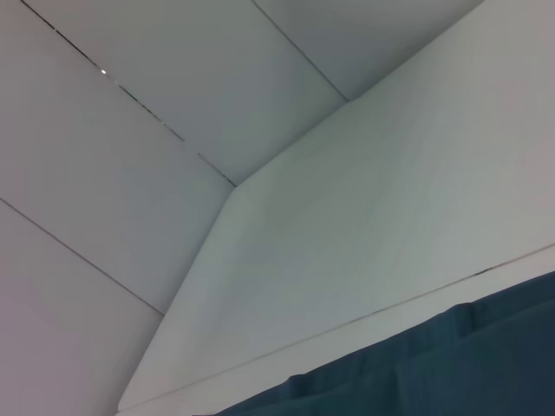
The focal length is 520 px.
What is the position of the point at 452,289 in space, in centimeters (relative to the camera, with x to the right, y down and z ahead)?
(13.9, 6.5, 43.3)

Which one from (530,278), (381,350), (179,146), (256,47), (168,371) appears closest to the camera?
(530,278)

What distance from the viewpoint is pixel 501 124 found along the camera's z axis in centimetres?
54.4

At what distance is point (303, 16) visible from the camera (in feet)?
2.972

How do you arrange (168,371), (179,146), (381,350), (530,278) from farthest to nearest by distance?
(179,146) → (168,371) → (381,350) → (530,278)

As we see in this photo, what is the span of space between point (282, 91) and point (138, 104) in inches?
12.49

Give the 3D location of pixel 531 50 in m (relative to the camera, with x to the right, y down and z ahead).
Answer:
(0.282, -0.181, 0.600)

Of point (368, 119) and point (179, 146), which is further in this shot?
point (179, 146)

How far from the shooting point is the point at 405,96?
2.657ft

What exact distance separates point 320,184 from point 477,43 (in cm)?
30.0

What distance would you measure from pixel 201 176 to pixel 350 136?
442 mm

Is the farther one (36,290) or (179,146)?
(179,146)

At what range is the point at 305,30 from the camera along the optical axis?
92.5 cm

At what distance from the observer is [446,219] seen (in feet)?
1.656

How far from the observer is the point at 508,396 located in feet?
1.053

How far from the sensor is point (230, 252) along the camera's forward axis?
97.3 cm

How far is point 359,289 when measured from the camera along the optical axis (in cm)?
54.1

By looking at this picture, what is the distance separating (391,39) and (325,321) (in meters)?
0.561

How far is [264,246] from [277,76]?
13.79 inches

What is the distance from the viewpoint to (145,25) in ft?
3.200

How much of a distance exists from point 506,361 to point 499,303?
0.182ft

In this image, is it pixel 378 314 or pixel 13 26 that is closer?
pixel 378 314

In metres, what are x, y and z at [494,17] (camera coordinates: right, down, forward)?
(0.299, -0.271, 0.746)
